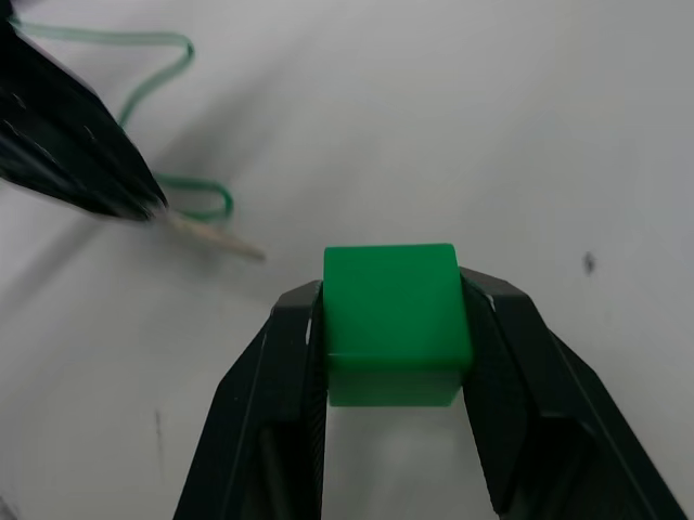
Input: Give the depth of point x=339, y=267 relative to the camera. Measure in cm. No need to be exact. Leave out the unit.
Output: 9
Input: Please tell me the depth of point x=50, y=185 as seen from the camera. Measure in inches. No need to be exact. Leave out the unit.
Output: 5
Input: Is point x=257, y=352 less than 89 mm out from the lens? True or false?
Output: True.
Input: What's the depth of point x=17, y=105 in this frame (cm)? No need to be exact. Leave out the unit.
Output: 11
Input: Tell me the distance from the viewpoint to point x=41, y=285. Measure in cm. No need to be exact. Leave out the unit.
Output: 18
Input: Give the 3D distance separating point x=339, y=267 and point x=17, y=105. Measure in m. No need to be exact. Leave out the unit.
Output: 0.10
